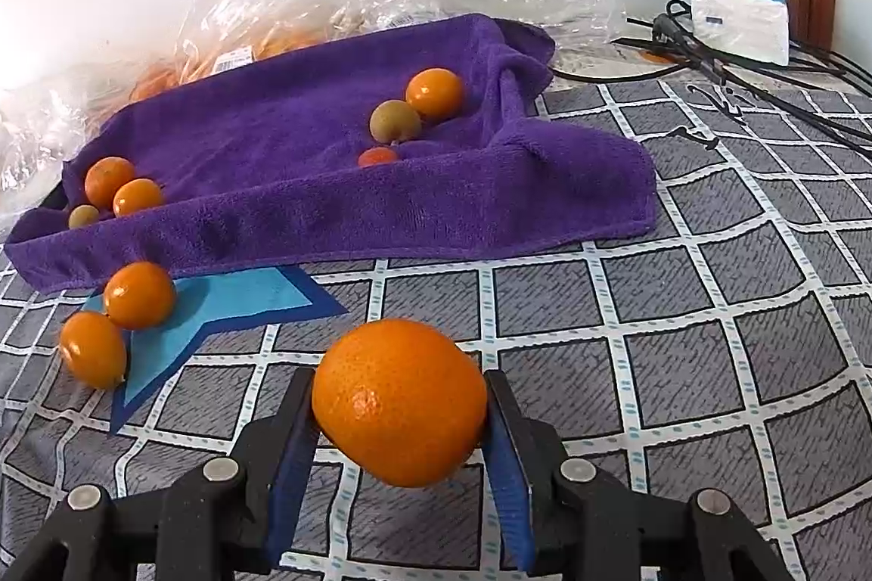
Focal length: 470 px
Q1. How wide is the tangerine near <399, 399>, for grasping purposes (inches)? Tell me briefly.
A1. Around 1.5 inches, I'd say.

Q2. please estimate depth for the tangerine near <399, 399>
I need it in inches. Answer in a sentence.
A2. It's 3.6 inches away.

Q3. How far is the purple cloth near <252, 150> located from the tangerine near <399, 399> (inches)? Tell me briefly.
A3. Straight line: 9.7 inches.

